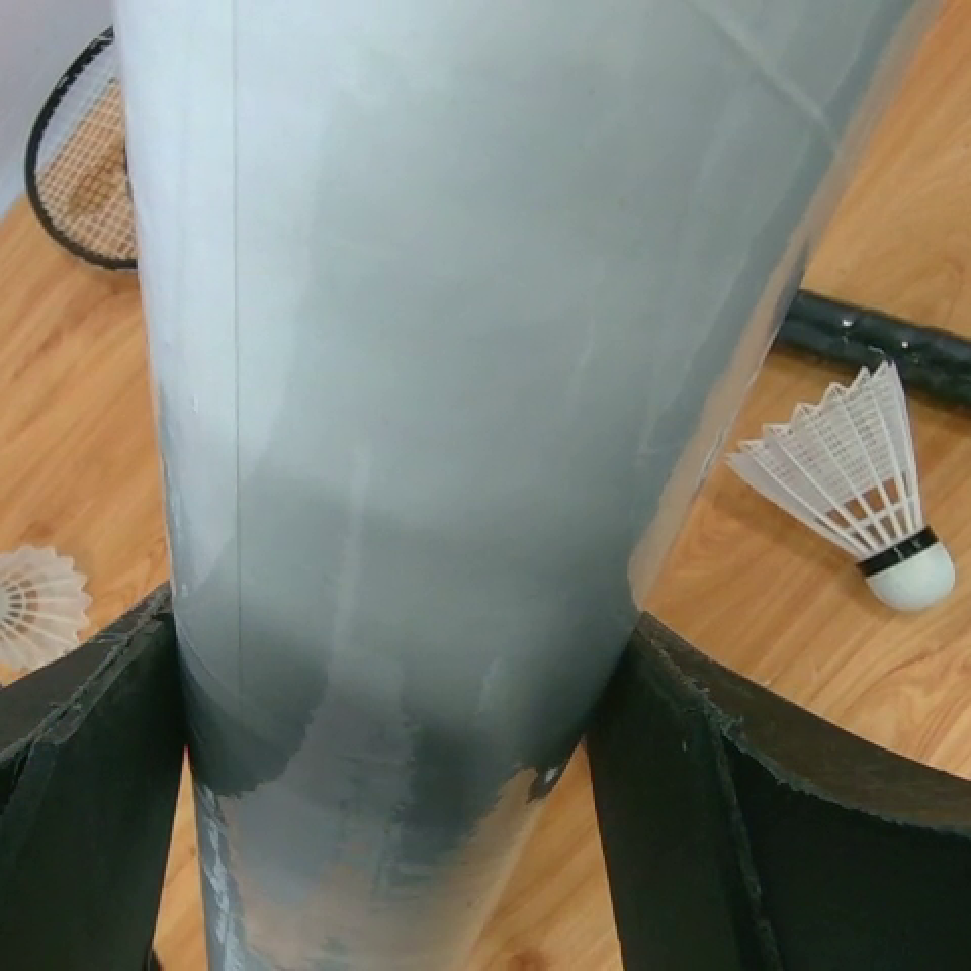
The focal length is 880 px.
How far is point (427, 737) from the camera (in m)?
0.100
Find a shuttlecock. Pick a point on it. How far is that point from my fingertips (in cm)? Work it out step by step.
Where the fingertips would meet: pixel (392, 597), depth: about 14.9 cm
Shuttlecock: pixel (828, 464), depth: about 28.7 cm
Ahead = object depth - fingertip depth = 28.7 - 14.9 = 13.8 cm
Right of the fingertips: about 14.3 cm
Down from the fingertips: about -2.7 cm
Straight-line distance = sqrt(ahead^2 + right^2 + down^2) = sqrt(13.8^2 + 14.3^2 + (-2.7)^2) = 20.1 cm
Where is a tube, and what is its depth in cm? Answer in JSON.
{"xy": [482, 201], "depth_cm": 6.1}
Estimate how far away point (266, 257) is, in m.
0.068
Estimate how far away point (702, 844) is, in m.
0.087
